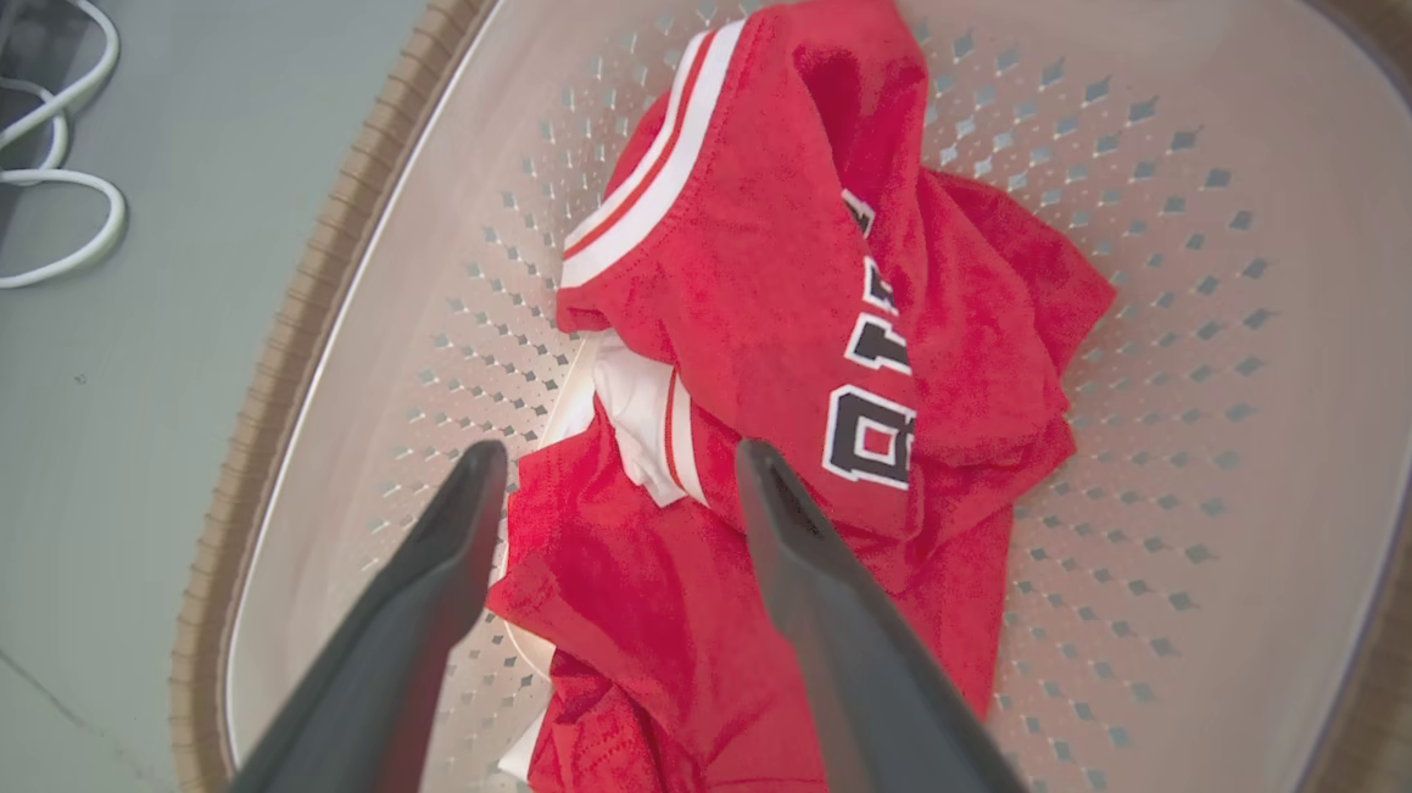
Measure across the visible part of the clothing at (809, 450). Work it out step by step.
Real span ≈ 18.3 cm
Opposite edges: (567, 386), (1013, 505)
Span in the image = √((1013 - 567)² + (505 - 386)²) = 462 px
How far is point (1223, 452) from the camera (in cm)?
13.8
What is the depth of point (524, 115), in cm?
18.6
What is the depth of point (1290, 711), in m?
0.102
